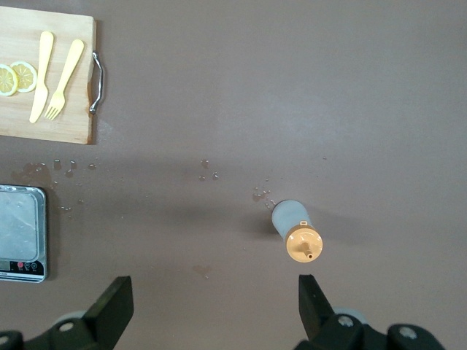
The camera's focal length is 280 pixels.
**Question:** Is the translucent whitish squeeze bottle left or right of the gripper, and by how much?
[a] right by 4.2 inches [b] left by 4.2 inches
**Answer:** [a] right by 4.2 inches

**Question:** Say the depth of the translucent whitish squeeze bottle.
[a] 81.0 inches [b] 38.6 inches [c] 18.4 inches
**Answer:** [c] 18.4 inches

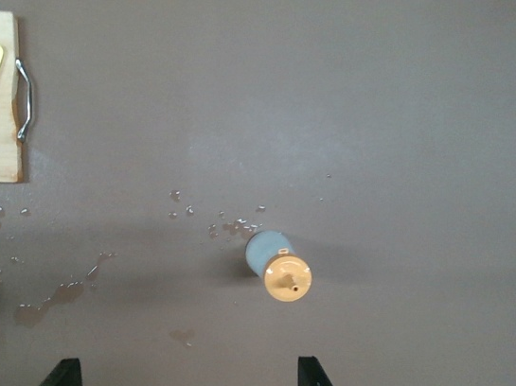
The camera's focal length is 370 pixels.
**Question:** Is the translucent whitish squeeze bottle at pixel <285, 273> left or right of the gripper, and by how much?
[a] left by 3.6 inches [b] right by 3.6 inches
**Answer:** [b] right by 3.6 inches

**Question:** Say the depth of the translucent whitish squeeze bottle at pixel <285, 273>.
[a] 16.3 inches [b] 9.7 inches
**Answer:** [a] 16.3 inches

